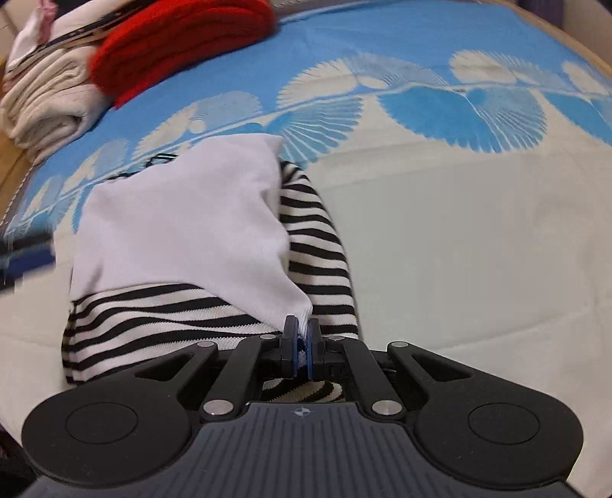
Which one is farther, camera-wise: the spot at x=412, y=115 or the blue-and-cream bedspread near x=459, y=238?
The spot at x=412, y=115.
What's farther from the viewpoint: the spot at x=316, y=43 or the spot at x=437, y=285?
The spot at x=316, y=43.
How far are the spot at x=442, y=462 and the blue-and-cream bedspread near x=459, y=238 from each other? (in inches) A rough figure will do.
9 inches.
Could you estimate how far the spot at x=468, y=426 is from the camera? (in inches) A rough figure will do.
2 inches.
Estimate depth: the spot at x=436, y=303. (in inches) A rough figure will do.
8 inches.
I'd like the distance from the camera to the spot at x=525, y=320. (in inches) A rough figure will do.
7 inches.
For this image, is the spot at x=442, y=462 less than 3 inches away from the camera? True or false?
True.
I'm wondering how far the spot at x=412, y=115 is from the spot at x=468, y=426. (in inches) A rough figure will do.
14 inches.
